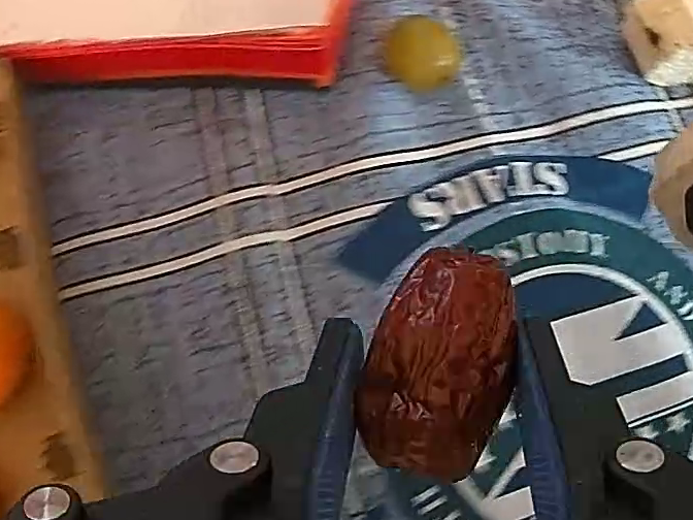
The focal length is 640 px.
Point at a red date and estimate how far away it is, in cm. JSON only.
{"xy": [437, 359], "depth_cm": 10.6}
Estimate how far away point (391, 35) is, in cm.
19.6
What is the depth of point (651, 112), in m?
0.212
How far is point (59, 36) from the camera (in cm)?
19.5
